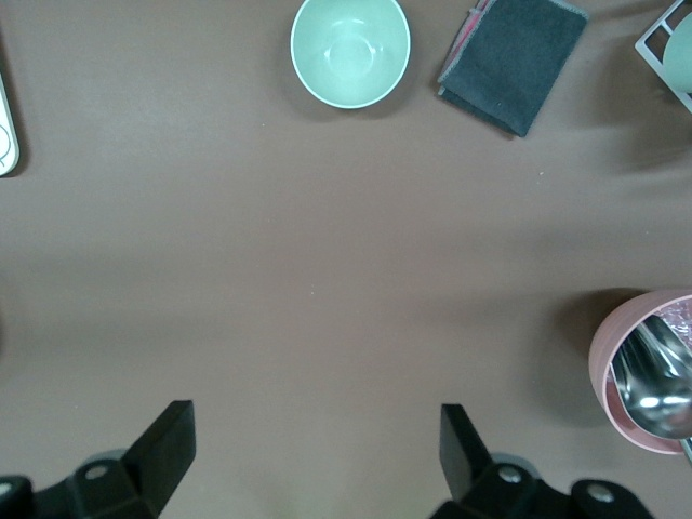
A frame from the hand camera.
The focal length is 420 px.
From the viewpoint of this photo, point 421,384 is 0.565 m away.
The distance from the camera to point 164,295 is 0.539 m.
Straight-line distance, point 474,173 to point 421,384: 0.284 m.
